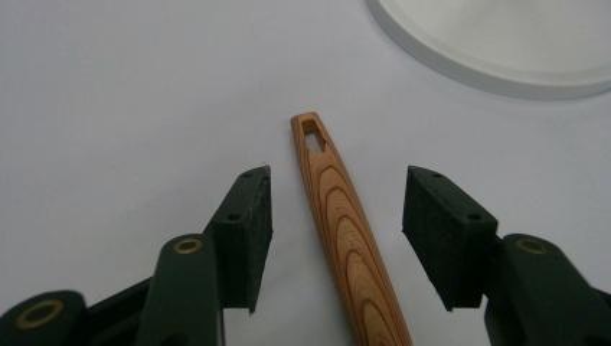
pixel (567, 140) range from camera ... 175 mm
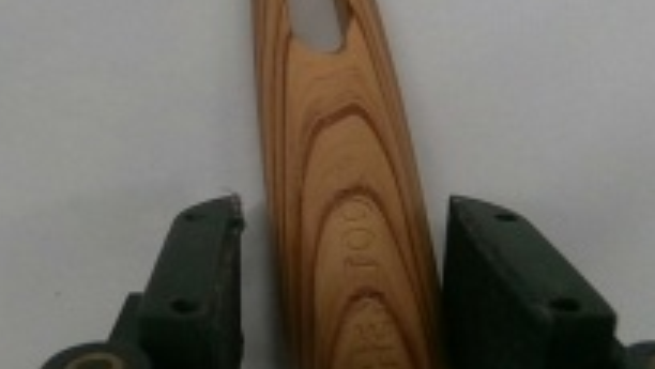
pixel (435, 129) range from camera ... 116 mm
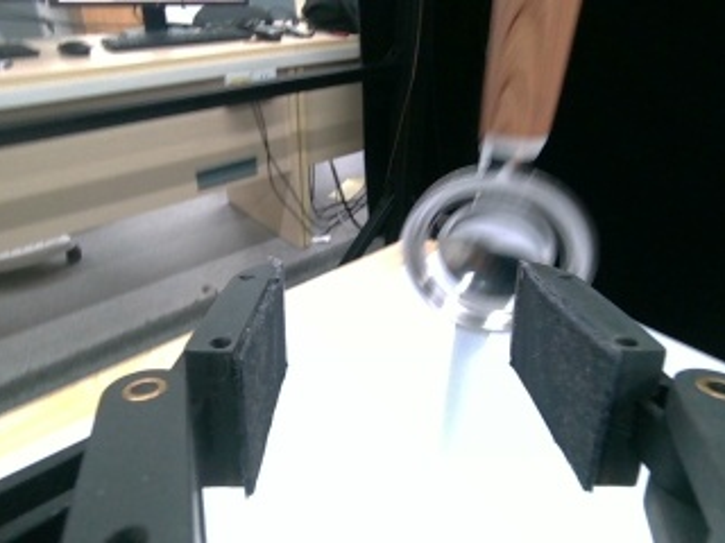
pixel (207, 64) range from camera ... 1309 mm
